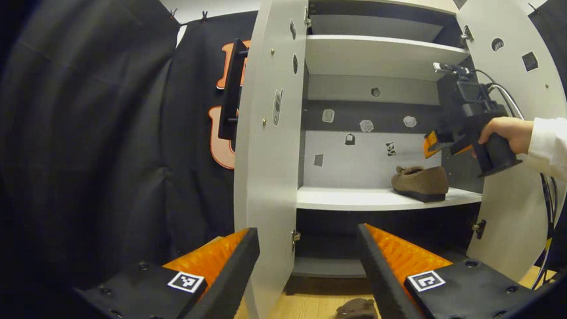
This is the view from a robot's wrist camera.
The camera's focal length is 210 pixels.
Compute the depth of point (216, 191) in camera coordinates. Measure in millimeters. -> 945 millimeters
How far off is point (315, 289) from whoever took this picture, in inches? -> 20.0 inches
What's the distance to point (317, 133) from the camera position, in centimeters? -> 70.1 centimeters
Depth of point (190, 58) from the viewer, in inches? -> 35.2 inches
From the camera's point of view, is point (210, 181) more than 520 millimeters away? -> Yep
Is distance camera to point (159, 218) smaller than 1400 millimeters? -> Yep
